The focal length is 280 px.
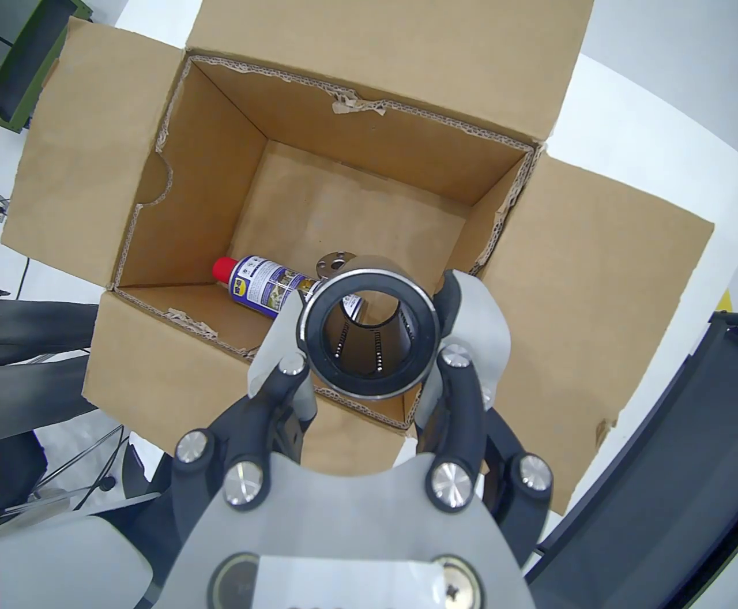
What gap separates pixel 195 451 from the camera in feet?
0.227

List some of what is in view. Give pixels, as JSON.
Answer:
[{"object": "linear bearing", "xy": [370, 336]}]

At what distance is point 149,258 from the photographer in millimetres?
275

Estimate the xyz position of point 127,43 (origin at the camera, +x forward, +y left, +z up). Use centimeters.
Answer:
(22.0, 20.5, 22.4)

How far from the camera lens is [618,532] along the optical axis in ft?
1.640

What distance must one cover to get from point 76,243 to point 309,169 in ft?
0.853

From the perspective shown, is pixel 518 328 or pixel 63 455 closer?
pixel 518 328

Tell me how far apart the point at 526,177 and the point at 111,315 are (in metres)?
0.366

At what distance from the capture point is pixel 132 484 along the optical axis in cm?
73.6

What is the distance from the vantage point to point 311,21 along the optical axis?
0.199 m

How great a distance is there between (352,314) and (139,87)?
0.287m

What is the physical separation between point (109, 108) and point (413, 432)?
37.9 centimetres

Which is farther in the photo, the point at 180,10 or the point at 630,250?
the point at 180,10

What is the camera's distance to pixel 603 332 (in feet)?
0.578

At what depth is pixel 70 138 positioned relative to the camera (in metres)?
0.227

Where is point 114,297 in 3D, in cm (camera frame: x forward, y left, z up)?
(24.5, 22.4, -0.3)

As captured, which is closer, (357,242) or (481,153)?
(481,153)

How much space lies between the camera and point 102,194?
0.773ft
